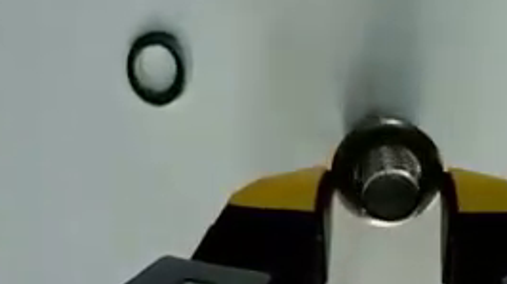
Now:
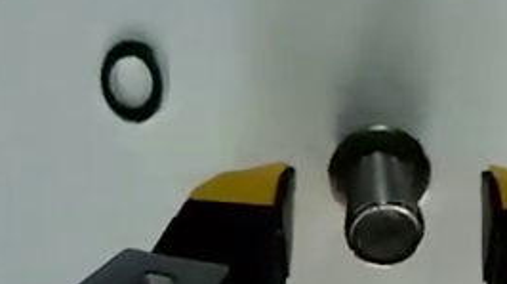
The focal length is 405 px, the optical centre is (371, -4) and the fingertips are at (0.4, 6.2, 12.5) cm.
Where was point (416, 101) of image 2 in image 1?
[416, 92]
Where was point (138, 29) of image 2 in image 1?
[162, 20]
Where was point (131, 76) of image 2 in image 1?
[156, 64]
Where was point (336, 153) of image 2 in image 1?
[347, 138]
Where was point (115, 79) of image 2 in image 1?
[140, 66]
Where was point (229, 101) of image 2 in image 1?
[248, 88]
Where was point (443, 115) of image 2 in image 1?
[440, 105]
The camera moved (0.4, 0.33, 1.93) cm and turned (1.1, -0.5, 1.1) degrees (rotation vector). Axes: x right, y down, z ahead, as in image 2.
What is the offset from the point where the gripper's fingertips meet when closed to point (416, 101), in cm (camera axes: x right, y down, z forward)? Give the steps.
Same point in image 1: (416, 92)
Lens distortion: small
With the camera's turn undone = (416, 92) rotated by (-1.1, 0.5, -1.1) degrees = (422, 99)
Shift in x = 422 - 416 = 6 px, too small to triangulate
Depth ≈ 14.8 cm
Right of the camera ≈ 1.7 cm
Down from the camera ≈ 4.0 cm
Offset = (right, down, depth) - fingertips = (1.7, 4.0, 14.8) - (0.4, 6.2, 12.5) = (1.3, -2.2, 2.3) cm
Between the fingers? no
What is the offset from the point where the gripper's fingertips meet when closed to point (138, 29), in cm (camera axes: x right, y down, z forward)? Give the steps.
Same point in image 1: (162, 20)
Lens distortion: too large to triangulate
Depth ≈ 15.1 cm
Right of the camera ≈ -9.9 cm
Down from the camera ≈ 1.4 cm
Offset = (right, down, depth) - fingertips = (-9.9, 1.4, 15.1) - (0.4, 6.2, 12.5) = (-10.3, -4.8, 2.6) cm
Between the fingers? no
